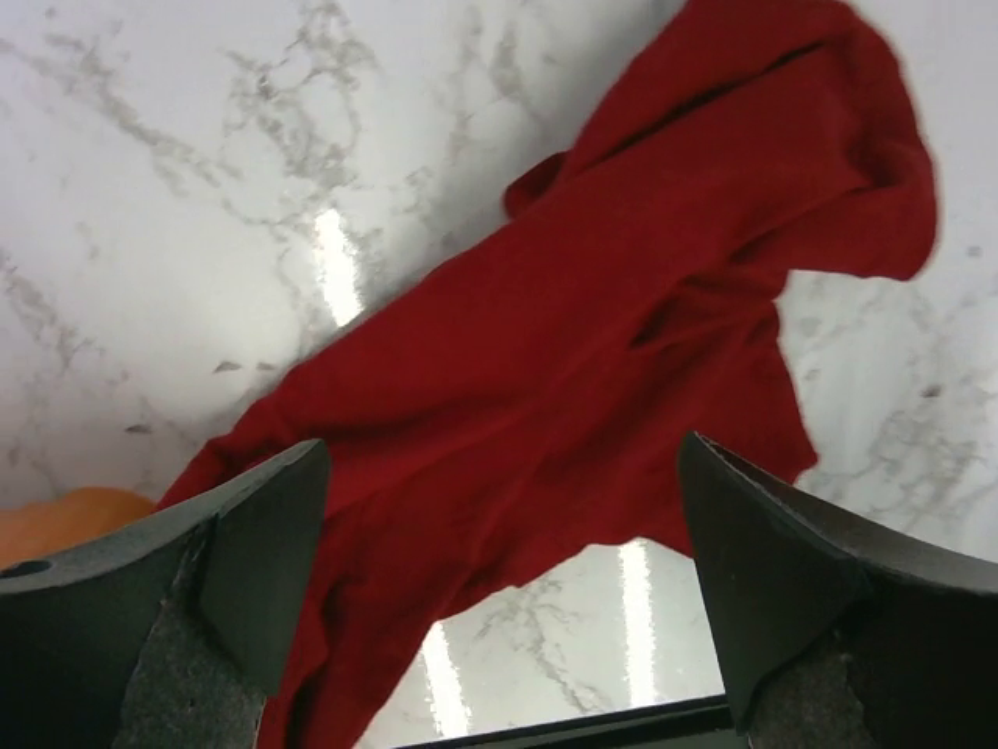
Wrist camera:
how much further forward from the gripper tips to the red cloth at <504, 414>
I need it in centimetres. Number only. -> 10
